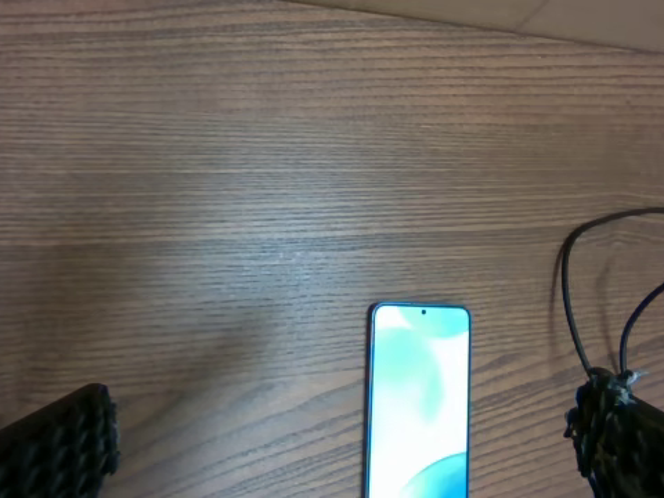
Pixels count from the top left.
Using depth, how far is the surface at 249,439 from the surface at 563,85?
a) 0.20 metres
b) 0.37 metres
b
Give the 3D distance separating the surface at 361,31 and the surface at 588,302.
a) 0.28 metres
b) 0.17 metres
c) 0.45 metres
a
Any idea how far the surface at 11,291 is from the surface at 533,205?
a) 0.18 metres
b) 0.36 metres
b
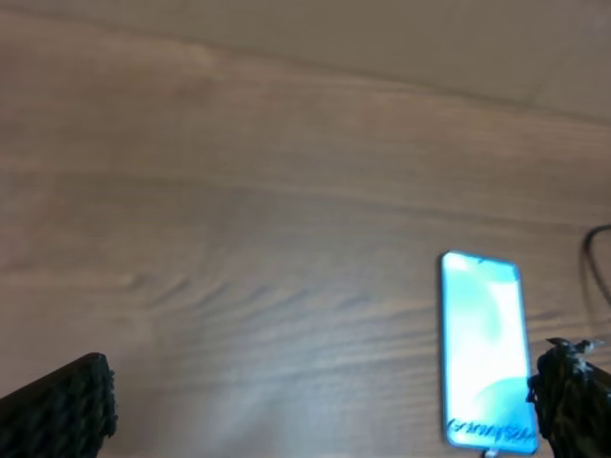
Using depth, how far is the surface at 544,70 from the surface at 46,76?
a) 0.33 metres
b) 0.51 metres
b
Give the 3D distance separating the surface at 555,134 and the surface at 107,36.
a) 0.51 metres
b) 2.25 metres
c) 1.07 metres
a
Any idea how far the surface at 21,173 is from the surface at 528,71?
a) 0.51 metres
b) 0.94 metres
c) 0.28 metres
a
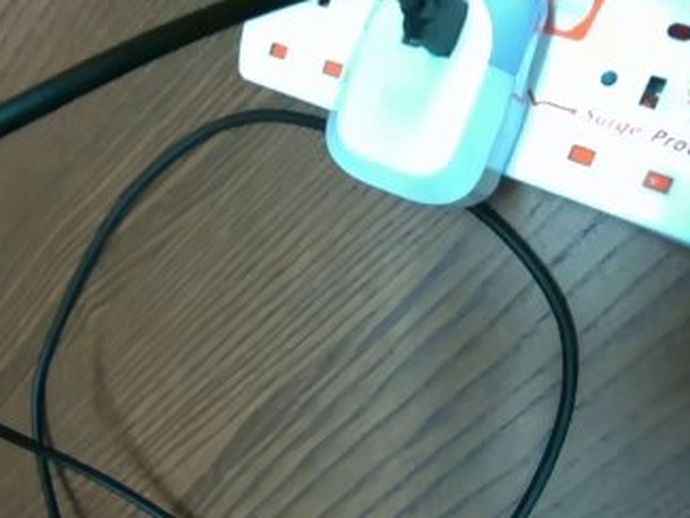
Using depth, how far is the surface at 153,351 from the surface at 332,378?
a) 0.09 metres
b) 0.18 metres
a
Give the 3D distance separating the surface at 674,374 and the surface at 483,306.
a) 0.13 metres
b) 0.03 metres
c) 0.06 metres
c
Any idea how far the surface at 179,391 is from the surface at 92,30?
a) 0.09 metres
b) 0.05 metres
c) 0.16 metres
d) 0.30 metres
c
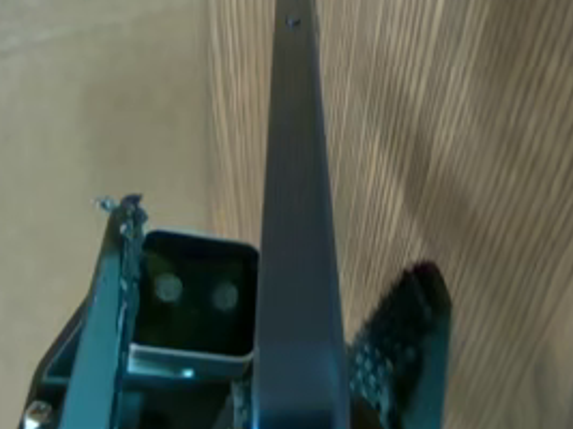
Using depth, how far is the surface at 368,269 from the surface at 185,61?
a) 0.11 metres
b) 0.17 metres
b
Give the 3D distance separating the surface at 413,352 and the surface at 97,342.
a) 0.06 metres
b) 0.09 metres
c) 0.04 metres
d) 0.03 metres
a
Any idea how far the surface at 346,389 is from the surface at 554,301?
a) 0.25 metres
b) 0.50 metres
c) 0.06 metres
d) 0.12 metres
a
